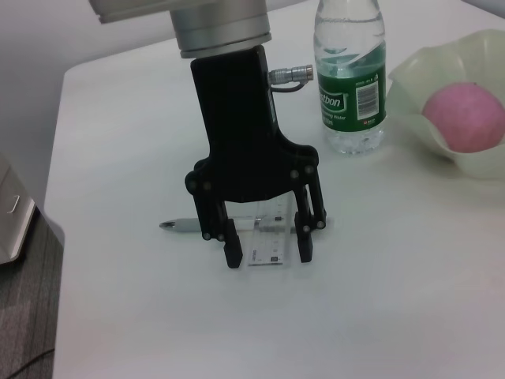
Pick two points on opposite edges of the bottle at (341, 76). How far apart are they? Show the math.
Actual span ≈ 5.7 cm
Opposite edges: (318, 76), (385, 76)
Apparent span = 385 − 318 = 67 px
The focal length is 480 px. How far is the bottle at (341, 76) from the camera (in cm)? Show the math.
Depth = focal length × actual span / apparent span = 480 × 5.7 / 67 = 40.8 cm
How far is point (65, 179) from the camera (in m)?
0.512
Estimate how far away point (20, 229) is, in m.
1.649
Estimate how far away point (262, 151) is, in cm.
29.7
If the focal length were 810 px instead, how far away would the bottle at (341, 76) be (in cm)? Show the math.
Depth = focal length × actual span / apparent span = 810 × 5.7 / 67 = 68.9 cm
